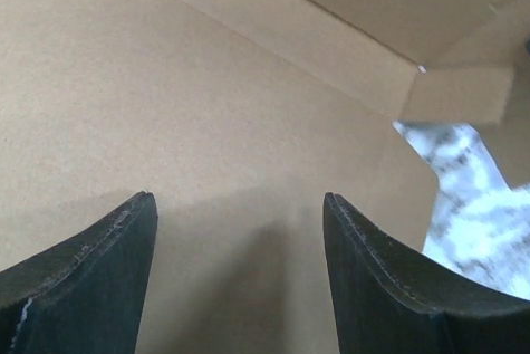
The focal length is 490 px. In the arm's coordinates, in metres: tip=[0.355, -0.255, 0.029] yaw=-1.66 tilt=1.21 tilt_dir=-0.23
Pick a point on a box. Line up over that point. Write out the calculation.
Box: at (77, 39)
Where the gripper would land: (224, 212)
Error right in the image: about -0.052 m
Error up in the image: about 0.055 m
Image right, in the arm's axes = (cos(yaw), sin(yaw)) = (cos(-1.66), sin(-1.66)) = (-0.089, -0.996)
Image up, in the arm's axes = (-sin(yaw), cos(yaw)) = (0.996, -0.089)
Move = error right * image right + error up * image up = -0.052 * (-0.089, -0.996) + 0.055 * (0.996, -0.089) = (0.059, 0.047) m
New position = tip + move = (0.355, -0.255) + (0.059, 0.047) = (0.414, -0.208) m
Distance to move = sqrt(0.059^2 + 0.047^2) = 0.075 m
Already lined up (within 0.02 m)? 0.075 >= 0.02, so no
